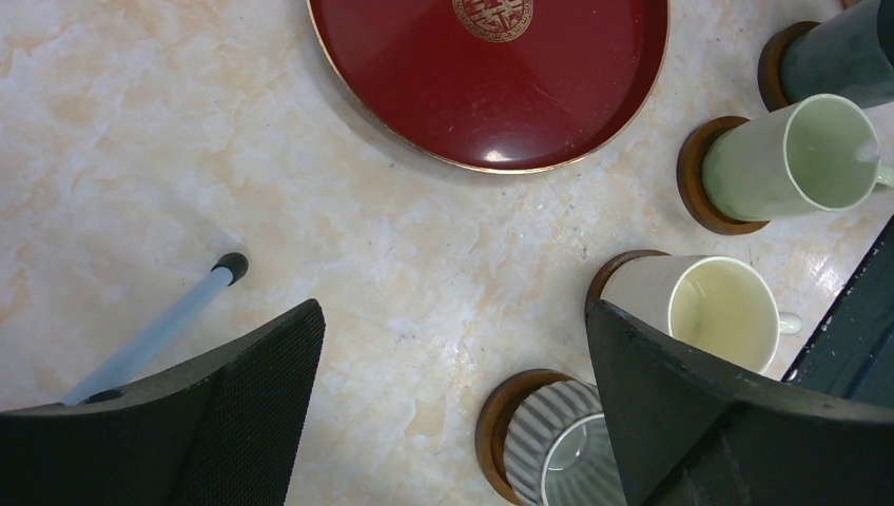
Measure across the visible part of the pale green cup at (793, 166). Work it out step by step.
True size ≈ 7.9 cm
Edge pixels: (772, 113), (812, 212)
Size in pixels = √((812 - 772)² + (212 - 113)²) = 107 px
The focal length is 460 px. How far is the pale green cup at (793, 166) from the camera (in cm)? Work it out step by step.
Distance from the camera = focal length × true size / size in pixels = 460 × 7.9 / 107 = 34.0 cm
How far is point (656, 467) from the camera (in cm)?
9.9
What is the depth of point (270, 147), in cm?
34.3
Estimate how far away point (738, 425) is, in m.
0.071
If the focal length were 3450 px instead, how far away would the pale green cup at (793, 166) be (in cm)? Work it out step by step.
Distance from the camera = focal length × true size / size in pixels = 3450 × 7.9 / 107 = 254.7 cm
